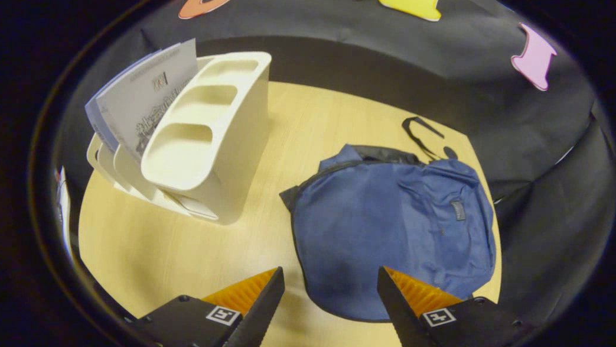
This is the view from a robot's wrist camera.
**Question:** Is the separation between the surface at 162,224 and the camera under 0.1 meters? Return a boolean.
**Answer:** False

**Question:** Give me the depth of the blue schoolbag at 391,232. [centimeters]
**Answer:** 27.3 centimeters

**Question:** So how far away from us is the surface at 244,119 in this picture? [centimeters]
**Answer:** 21.8 centimeters

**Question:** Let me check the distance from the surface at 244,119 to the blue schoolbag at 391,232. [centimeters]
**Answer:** 27.9 centimeters

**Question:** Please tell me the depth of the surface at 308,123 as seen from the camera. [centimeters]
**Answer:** 43.0 centimeters

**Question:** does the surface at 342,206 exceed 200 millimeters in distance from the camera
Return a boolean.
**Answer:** True

